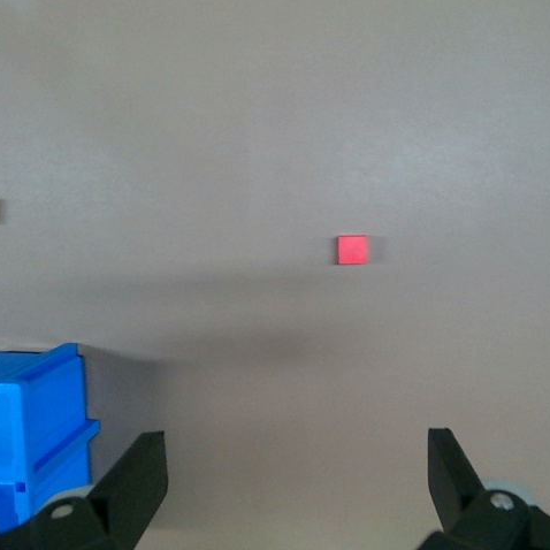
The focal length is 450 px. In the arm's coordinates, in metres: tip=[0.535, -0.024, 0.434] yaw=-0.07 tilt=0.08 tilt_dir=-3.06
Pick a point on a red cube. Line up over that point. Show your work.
Red cube: pixel (352, 250)
Where the gripper would land: (341, 278)
Error right in the image ~ 0.014 m
Error up in the image ~ 0.039 m
Image right, in the arm's axes = (cos(yaw), sin(yaw)) = (cos(-0.07), sin(-0.07)) = (0.998, -0.070)
Image up, in the arm's axes = (-sin(yaw), cos(yaw)) = (0.070, 0.998)
Move = error right * image right + error up * image up = 0.014 * (0.998, -0.070) + 0.039 * (0.070, 0.998) = (0.017, 0.038) m
Target = tip + move = (0.535, -0.024) + (0.017, 0.038) = (0.552, 0.014) m
Distance to move = sqrt(0.017**2 + 0.038**2) = 0.042 m
Lined up before moving (within 0.02 m)? 0.042 >= 0.02, so no
